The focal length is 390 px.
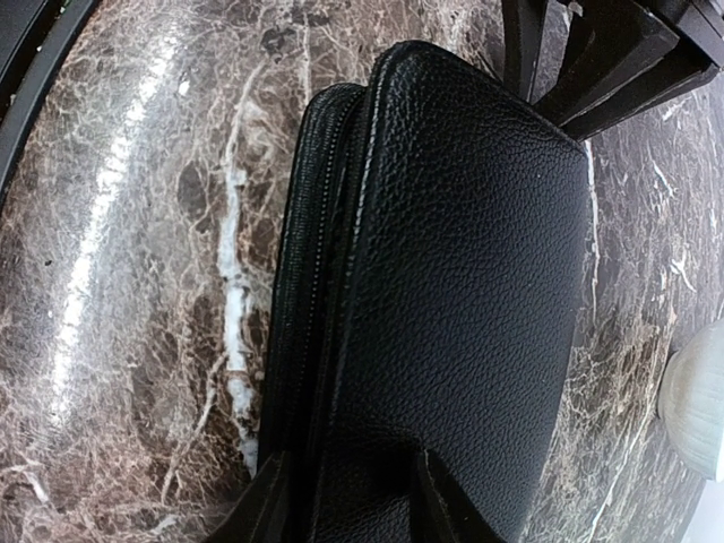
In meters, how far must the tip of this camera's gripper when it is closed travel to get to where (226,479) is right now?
0.04

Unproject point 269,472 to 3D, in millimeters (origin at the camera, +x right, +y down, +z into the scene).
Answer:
(-19, 46, 79)

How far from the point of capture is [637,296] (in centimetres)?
18.9

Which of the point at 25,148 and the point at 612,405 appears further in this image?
the point at 612,405

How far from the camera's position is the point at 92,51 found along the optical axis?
8.6cm

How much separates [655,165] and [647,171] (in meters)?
0.02

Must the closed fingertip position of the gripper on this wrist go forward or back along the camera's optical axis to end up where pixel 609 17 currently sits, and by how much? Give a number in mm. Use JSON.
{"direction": "back", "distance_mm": 18}

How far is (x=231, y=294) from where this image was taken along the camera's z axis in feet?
0.34

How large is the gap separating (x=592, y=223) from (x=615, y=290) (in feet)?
0.14

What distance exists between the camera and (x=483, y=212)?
0.10 meters

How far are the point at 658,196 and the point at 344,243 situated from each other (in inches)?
9.68

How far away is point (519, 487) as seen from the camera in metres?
0.11

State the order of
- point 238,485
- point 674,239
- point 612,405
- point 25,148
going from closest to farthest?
point 25,148, point 238,485, point 612,405, point 674,239

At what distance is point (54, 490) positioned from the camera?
0.270 feet

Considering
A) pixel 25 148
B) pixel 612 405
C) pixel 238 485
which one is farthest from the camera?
pixel 612 405

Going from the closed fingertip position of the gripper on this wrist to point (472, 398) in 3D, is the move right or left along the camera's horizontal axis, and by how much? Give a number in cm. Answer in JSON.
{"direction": "right", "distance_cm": 3.2}

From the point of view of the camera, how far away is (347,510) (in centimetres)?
8.3

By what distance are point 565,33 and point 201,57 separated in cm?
18.9

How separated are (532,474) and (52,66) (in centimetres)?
21.0

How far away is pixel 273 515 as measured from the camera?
0.225ft

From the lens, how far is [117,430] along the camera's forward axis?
9.2cm

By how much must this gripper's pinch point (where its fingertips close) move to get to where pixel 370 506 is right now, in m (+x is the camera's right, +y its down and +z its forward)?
(0.004, 0.007, -0.008)

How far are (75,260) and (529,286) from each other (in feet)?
0.43

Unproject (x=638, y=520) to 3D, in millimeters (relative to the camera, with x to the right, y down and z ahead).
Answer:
(249, 216, 223)

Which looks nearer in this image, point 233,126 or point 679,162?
point 233,126

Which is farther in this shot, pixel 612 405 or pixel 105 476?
pixel 612 405

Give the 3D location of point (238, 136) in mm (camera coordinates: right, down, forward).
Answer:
(-33, -40, 105)
